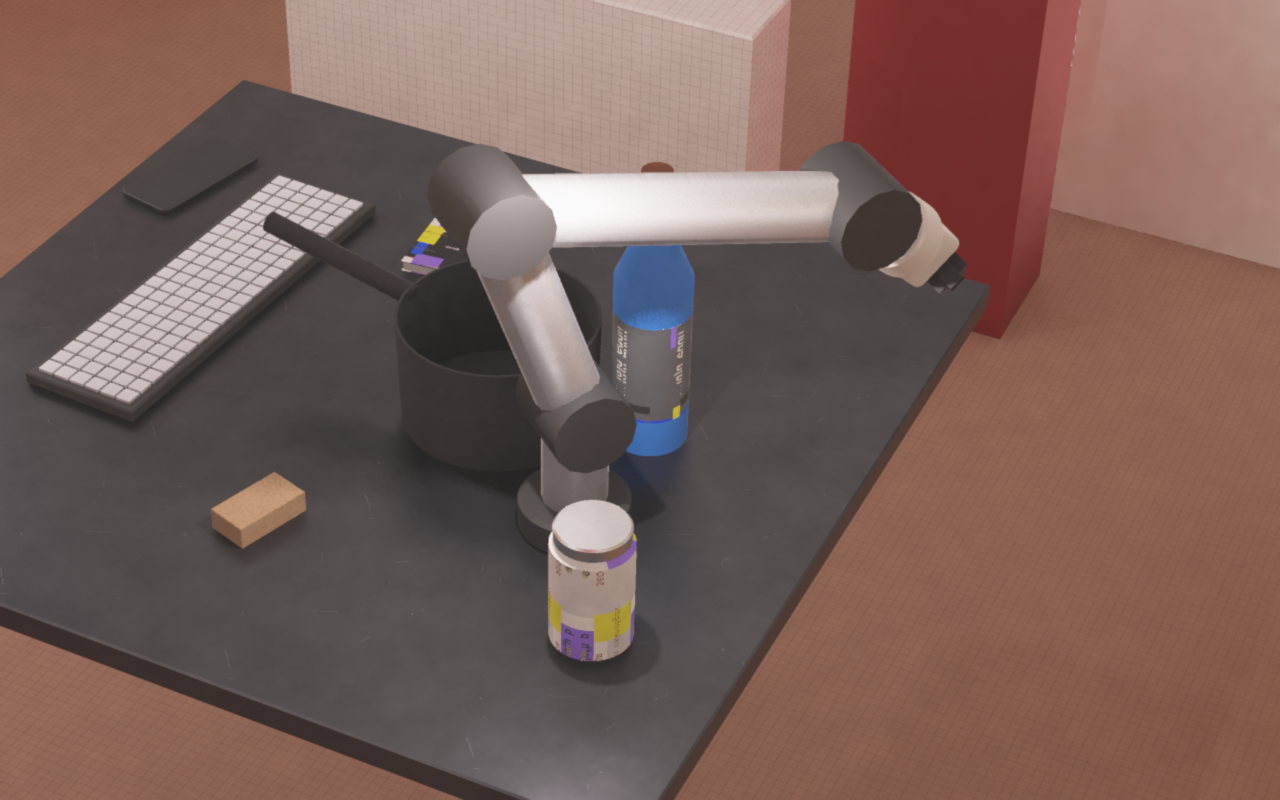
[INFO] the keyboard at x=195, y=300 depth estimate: 254 cm.
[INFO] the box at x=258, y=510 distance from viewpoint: 226 cm.
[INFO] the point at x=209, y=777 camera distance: 310 cm.
